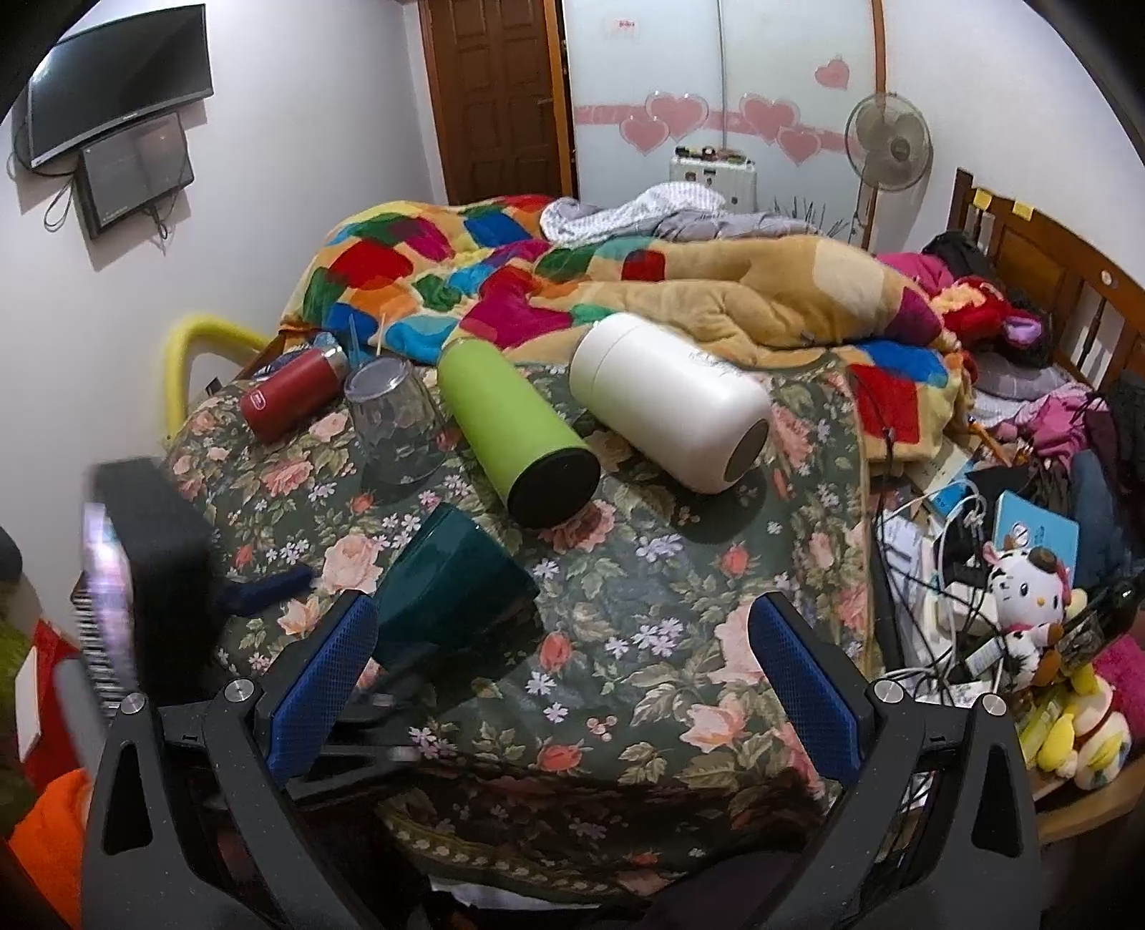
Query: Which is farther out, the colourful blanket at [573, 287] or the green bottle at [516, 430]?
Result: The colourful blanket.
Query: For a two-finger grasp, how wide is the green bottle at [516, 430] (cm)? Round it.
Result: Approximately 6 cm.
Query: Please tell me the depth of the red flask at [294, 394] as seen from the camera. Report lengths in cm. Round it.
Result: Approximately 38 cm.
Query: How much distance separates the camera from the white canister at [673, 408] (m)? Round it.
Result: Approximately 0.26 m.
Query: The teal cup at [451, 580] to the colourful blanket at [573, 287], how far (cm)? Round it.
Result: Approximately 64 cm.
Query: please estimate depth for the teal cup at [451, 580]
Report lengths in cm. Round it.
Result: Approximately 20 cm.
